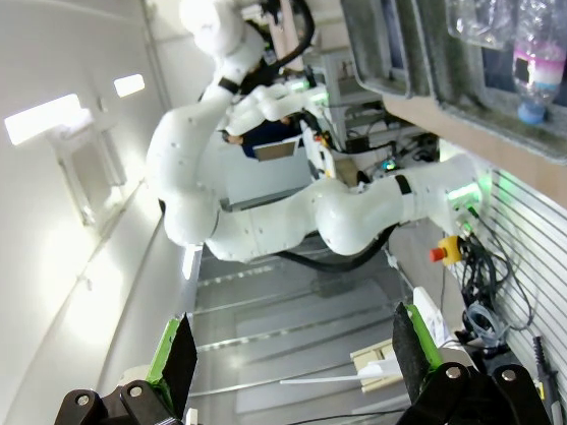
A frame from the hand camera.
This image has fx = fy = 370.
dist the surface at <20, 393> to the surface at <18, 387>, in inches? about 1.4 inches
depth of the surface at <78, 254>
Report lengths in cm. about 222.3 centimeters
